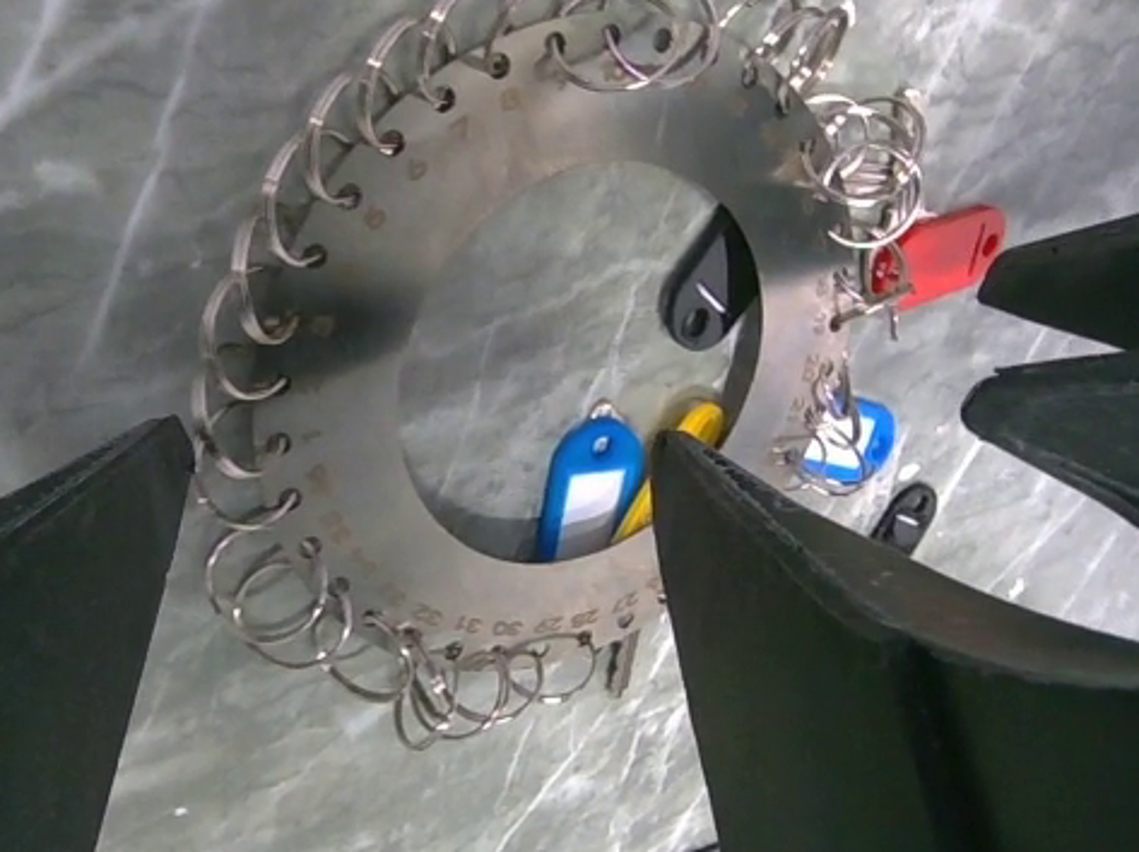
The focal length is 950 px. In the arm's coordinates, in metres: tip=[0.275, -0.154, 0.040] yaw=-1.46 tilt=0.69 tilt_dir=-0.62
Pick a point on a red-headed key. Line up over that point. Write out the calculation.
Red-headed key: at (949, 251)
Going straight down, the gripper lands at: (342, 373)
Offset right in the picture: about 0.162 m
Offset up in the picture: about 0.002 m
Picture right, in the arm's axes = (cos(yaw), sin(yaw)) = (cos(-1.46), sin(-1.46)) = (0.111, -0.994)
Picture up, in the arm's axes = (-sin(yaw), cos(yaw)) = (0.994, 0.111)
Move = offset right * picture right + offset up * picture up = 0.162 * (0.111, -0.994) + 0.002 * (0.994, 0.111) = (0.020, -0.161) m
Goal = tip + move = (0.275, -0.154) + (0.020, -0.161) = (0.295, -0.315) m
Distance to move = sqrt(0.020^2 + (-0.161)^2) = 0.162 m
Lined up before the move (within 0.02 m)? 0.162 >= 0.02, so no
